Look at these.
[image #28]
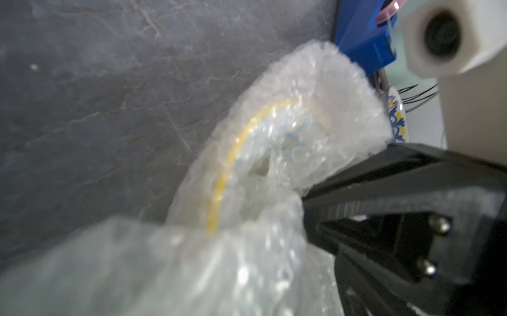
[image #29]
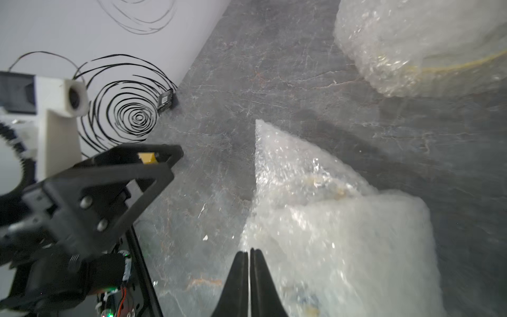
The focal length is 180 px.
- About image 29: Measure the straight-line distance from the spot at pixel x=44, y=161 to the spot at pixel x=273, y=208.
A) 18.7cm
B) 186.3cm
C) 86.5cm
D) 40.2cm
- A
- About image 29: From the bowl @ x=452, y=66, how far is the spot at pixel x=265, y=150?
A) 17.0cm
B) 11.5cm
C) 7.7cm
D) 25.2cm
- A
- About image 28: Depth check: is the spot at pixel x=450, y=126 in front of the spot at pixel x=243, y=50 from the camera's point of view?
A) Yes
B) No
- A
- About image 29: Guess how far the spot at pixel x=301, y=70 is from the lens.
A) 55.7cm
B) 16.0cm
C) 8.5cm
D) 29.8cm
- D
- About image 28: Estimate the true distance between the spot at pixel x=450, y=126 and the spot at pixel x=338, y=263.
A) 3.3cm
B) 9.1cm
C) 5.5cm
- B
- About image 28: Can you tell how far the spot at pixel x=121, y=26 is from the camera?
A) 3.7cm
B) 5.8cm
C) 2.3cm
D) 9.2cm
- D
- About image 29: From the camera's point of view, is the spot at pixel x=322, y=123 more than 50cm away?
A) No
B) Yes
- A
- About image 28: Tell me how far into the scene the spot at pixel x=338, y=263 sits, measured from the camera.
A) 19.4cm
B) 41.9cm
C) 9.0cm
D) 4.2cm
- C
